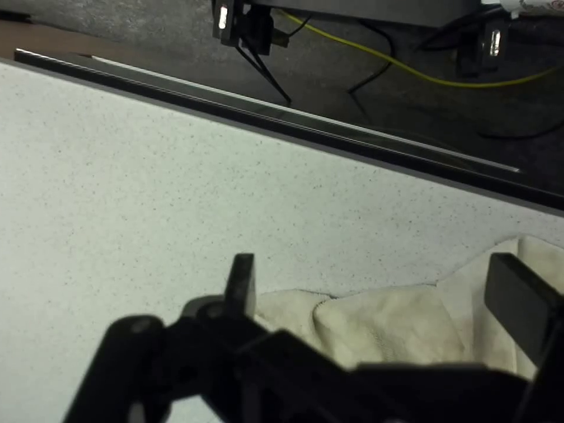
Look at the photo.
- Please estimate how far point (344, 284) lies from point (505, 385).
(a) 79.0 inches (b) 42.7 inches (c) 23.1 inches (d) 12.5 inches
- d
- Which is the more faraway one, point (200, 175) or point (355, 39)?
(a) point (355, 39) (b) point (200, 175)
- a
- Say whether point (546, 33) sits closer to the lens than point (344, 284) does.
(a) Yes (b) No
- b
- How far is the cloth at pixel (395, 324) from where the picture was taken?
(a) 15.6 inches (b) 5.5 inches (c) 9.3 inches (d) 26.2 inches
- a
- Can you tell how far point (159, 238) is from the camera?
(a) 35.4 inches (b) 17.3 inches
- b
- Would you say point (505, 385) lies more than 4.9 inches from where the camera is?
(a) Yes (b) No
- b
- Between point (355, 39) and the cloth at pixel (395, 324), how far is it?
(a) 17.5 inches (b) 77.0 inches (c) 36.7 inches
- c
